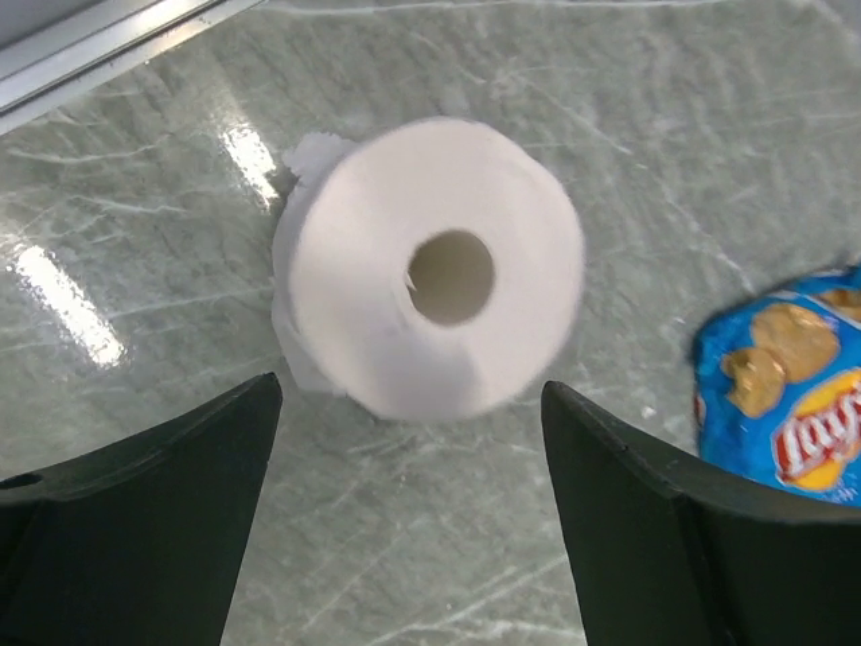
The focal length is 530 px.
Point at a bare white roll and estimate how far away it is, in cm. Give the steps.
Location: (428, 255)
Edges: (429, 120), (429, 420)
Size in the image = 420 - 120 = 300 px
True size ≈ 10.6 cm
Distance from the camera = focal length * true size / size in the image = 530 * 10.6 / 300 = 18.7 cm
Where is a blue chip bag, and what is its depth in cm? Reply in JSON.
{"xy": [794, 440], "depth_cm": 36.9}
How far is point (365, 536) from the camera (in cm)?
31.1
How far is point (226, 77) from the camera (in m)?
0.24
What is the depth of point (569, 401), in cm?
12.1
